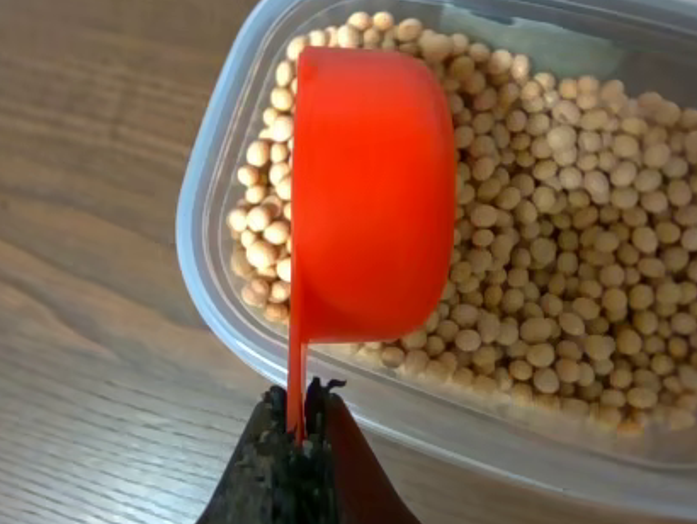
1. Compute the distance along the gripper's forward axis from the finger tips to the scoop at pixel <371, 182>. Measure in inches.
0.9in.
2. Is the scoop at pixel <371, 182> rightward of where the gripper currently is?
Yep.
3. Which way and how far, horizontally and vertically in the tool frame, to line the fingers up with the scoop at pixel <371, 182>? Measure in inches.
Right by 0.6in, up by 1.6in.
